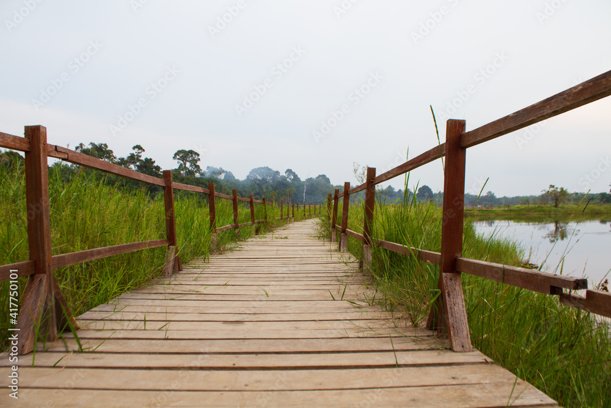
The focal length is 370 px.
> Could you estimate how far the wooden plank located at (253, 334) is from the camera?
5.8 ft
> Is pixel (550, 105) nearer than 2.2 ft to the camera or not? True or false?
false
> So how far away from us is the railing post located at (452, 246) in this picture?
5.3 ft
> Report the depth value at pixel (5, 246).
6.0 ft
